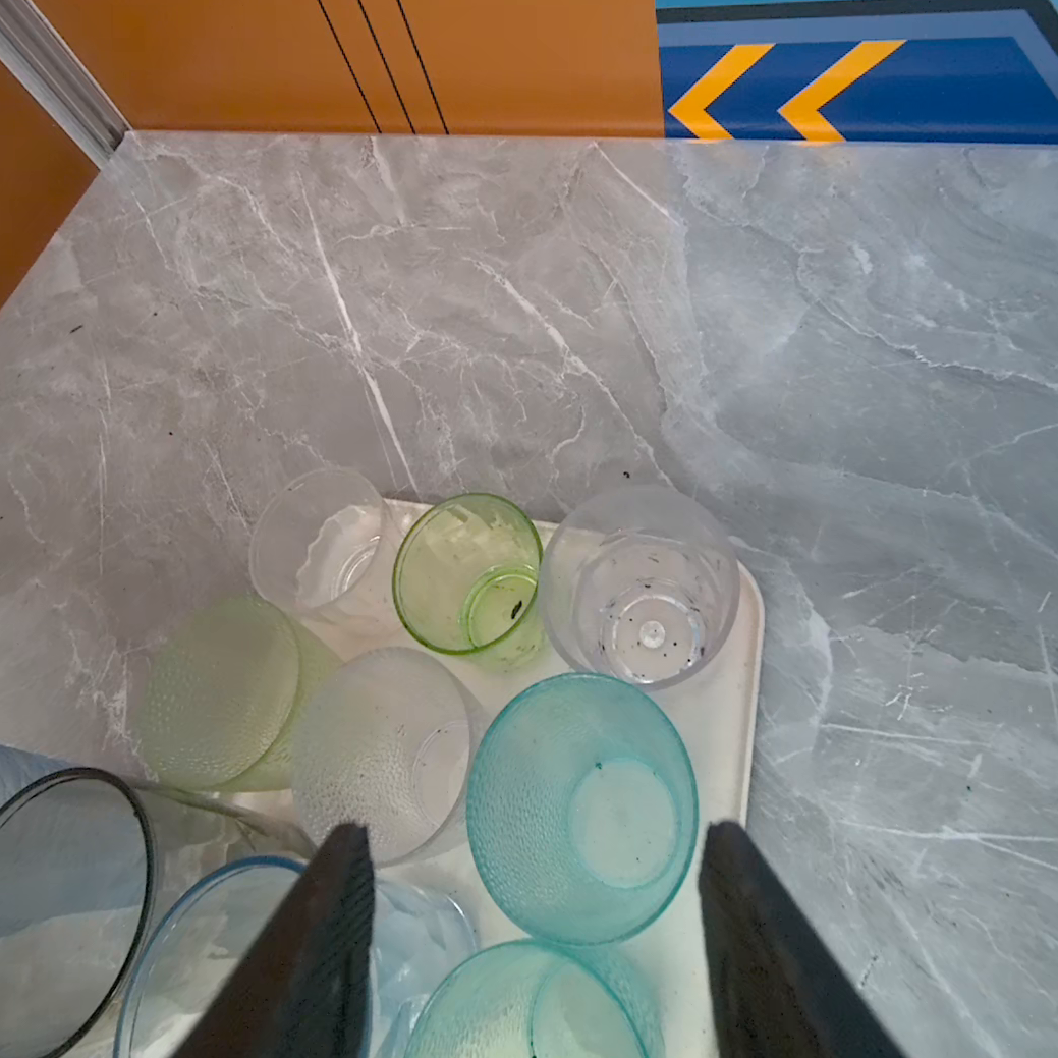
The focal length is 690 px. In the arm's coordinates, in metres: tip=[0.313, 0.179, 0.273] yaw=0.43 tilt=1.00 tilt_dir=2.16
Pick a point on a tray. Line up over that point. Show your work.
Tray: pixel (715, 704)
Going straight down, the gripper lands at: (648, 869)
Gap right in the picture ≈ 0.027 m
Gap up in the picture ≈ 0.069 m
Picture right, in the arm's axes = (cos(yaw), sin(yaw)) = (cos(0.43), sin(0.43)) = (0.909, 0.417)
Picture up, in the arm's axes = (-sin(yaw), cos(yaw)) = (-0.417, 0.909)
Move = gap right * picture right + gap up * picture up = 0.027 * (0.909, 0.417) + 0.069 * (-0.417, 0.909) = (-0.004, 0.074) m
Goal = tip + move = (0.313, 0.179) + (-0.004, 0.074) = (0.309, 0.253) m
Length of the move = sqrt((-0.004)^2 + 0.074^2) = 0.074 m
Already lined up (within 0.02 m)? 0.074 >= 0.02, so no
